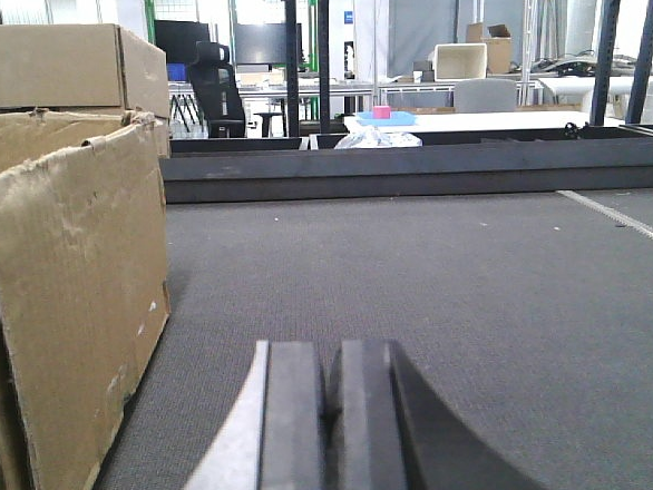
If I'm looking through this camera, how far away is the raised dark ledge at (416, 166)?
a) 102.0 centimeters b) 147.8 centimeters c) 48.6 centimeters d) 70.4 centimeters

a) 102.0 centimeters

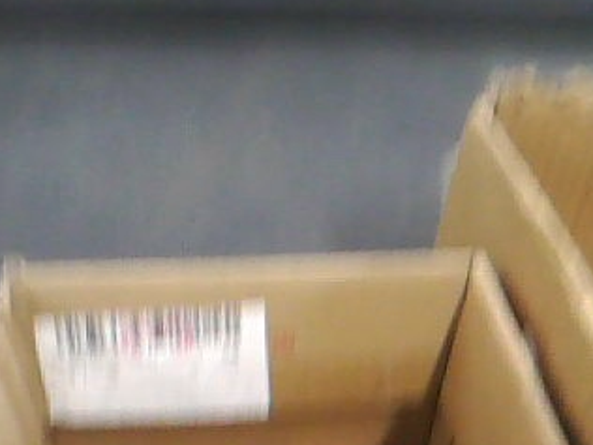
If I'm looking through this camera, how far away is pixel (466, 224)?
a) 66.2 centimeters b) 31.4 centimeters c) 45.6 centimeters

c) 45.6 centimeters

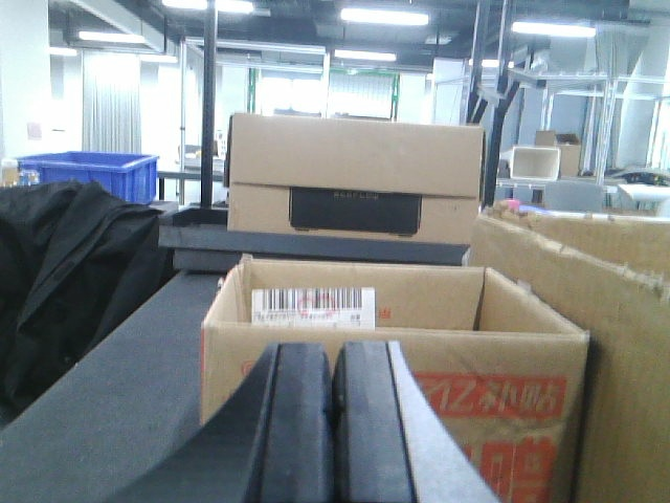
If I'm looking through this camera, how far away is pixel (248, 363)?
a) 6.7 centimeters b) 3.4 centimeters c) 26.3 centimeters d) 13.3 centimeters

c) 26.3 centimeters

